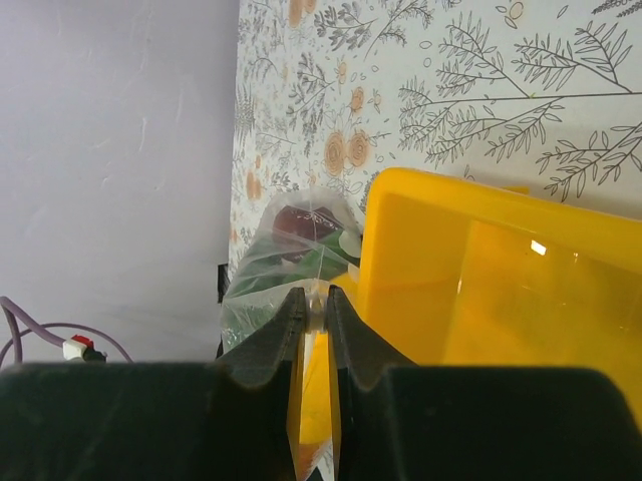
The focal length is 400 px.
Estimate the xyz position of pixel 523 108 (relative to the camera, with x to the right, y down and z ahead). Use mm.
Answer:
(95, -64, 185)

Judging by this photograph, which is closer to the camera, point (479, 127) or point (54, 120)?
point (479, 127)

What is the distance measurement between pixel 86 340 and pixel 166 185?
0.42m

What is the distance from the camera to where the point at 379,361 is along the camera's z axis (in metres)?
0.08

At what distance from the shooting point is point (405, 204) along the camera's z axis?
191 millimetres

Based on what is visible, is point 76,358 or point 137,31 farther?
point 137,31

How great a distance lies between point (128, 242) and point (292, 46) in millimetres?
485

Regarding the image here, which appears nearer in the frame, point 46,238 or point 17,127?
point 17,127

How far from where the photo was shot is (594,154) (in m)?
0.16

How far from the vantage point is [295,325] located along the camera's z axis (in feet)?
0.34

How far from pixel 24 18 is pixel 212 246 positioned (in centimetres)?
44.6

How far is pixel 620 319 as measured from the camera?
0.496 feet

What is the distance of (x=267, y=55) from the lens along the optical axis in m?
0.50

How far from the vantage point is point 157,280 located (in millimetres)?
777

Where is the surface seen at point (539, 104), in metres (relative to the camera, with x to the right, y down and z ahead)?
(0.099, -0.064, 0.177)

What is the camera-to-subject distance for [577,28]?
16.0 cm

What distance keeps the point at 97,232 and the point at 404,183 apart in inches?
26.65

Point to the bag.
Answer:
(286,256)
